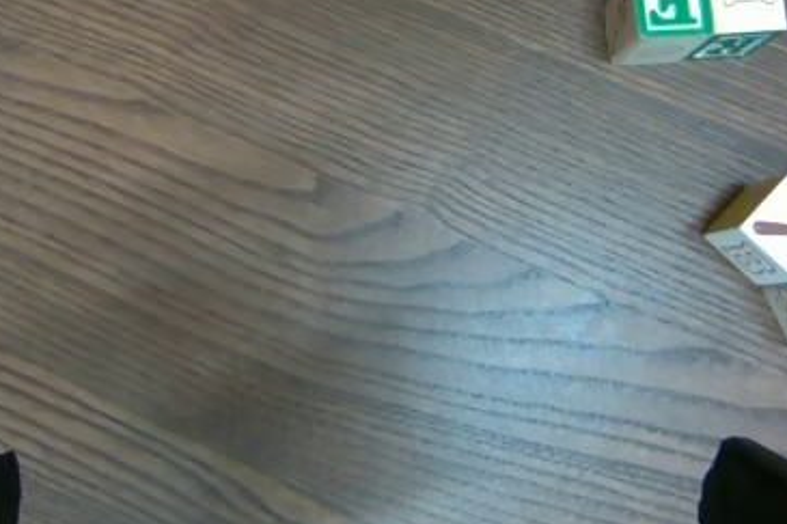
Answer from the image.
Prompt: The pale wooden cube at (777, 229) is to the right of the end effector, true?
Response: Yes

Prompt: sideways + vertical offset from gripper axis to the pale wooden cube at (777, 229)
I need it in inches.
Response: Right 6.7 in and down 1.7 in

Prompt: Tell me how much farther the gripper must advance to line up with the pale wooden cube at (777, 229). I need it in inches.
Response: 6.6 in

